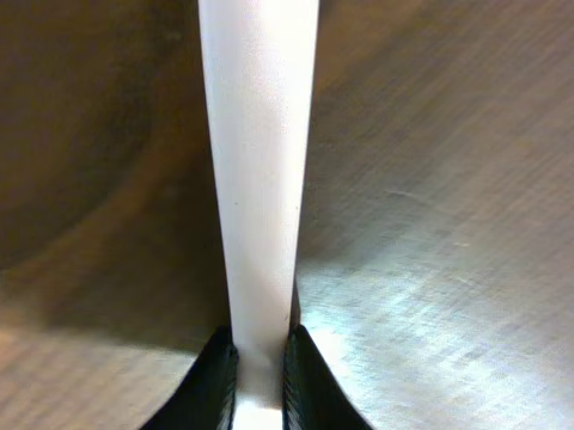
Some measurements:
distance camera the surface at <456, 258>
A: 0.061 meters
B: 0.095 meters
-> B
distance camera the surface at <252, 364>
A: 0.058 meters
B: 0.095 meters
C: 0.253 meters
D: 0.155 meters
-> B
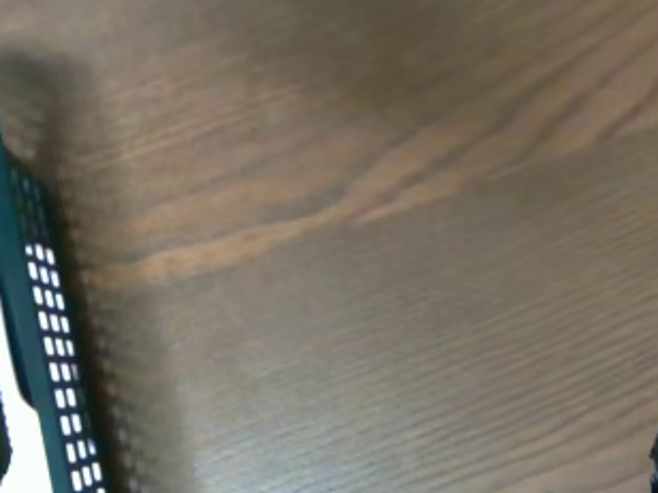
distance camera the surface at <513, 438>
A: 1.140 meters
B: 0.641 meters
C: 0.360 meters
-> C
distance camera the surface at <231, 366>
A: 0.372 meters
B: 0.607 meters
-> A
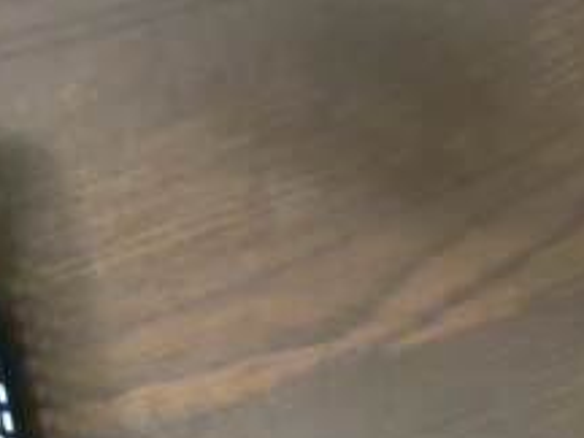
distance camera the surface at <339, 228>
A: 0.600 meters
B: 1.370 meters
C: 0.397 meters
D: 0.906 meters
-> C
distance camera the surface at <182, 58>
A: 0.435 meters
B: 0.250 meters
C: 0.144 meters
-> A
